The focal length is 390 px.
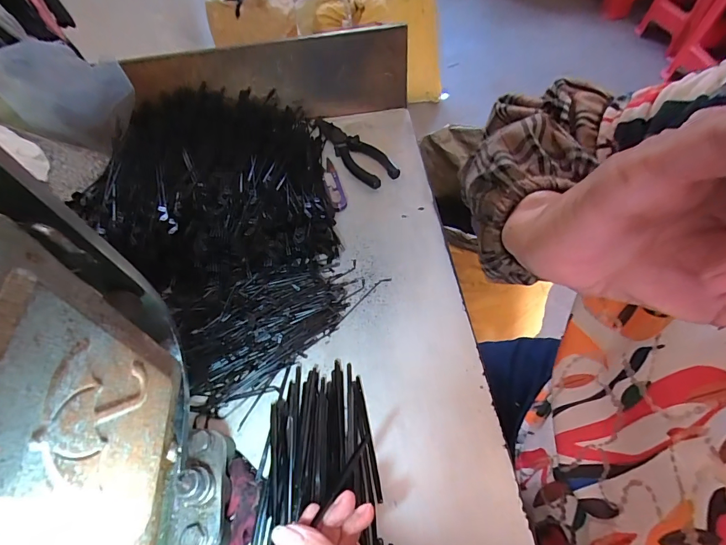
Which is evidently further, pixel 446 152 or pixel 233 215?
pixel 446 152

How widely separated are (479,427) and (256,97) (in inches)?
20.28

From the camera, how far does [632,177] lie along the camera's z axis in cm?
13.1

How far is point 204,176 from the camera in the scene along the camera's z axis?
423mm

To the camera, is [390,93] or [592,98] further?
[390,93]

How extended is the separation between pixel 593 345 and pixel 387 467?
186 millimetres

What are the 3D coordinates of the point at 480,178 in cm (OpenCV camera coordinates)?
(7.6, -6.0, 25.0)

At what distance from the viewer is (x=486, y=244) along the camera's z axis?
254mm

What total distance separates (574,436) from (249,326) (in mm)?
295

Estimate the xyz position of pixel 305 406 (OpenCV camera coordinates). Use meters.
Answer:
(-0.050, 0.117, 0.341)

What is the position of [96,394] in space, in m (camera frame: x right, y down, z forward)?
(-0.095, 0.043, 0.139)

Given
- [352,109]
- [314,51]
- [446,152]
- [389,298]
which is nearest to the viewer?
[389,298]

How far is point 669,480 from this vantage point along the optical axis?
0.737 ft

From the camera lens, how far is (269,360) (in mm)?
365

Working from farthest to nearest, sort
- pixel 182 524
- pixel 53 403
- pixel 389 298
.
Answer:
pixel 389 298 > pixel 182 524 > pixel 53 403

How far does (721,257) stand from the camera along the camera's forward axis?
153mm

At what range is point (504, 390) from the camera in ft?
1.506

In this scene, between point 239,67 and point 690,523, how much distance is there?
2.065ft

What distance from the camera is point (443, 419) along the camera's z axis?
32.3 cm

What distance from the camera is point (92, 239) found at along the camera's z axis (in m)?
0.183

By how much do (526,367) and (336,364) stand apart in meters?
0.250

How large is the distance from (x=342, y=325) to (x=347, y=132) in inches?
11.85

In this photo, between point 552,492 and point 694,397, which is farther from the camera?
point 552,492
